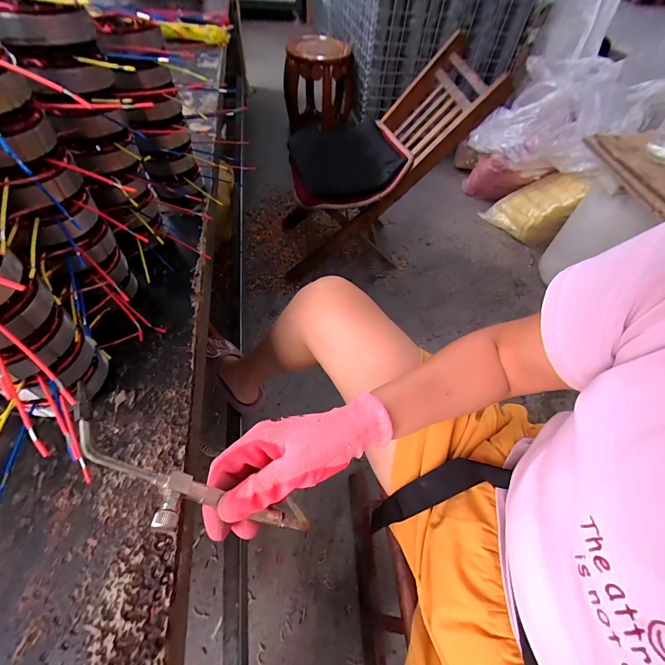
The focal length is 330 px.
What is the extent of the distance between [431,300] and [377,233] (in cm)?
34.8

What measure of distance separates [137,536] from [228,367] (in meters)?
0.475

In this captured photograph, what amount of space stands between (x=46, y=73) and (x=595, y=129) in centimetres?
151.5

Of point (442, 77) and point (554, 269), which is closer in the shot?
point (442, 77)

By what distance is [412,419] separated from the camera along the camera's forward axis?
30.3cm

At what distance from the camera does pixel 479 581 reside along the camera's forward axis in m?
0.297

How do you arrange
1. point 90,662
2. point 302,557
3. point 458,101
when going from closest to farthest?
point 90,662 → point 302,557 → point 458,101

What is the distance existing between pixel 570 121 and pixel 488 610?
57.62 inches

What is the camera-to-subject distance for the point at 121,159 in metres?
0.402

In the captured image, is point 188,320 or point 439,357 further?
point 188,320

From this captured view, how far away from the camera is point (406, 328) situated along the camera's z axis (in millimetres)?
1114

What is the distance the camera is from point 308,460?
0.792ft

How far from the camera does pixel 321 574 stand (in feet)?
2.420

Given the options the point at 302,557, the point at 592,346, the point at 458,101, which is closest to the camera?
the point at 592,346

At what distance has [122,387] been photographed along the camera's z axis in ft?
1.241

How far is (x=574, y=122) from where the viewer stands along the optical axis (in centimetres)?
113.0

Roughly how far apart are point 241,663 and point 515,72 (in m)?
1.947

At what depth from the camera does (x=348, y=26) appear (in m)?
1.500

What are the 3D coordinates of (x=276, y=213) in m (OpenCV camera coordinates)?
(-0.243, -0.517, 1.416)

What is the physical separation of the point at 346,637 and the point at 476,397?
67.6cm

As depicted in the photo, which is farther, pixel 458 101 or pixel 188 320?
pixel 458 101

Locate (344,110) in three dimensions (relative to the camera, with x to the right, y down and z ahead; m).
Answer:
(0.060, -1.146, 1.689)

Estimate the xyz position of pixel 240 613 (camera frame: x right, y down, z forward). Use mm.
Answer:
(-163, 496, 578)
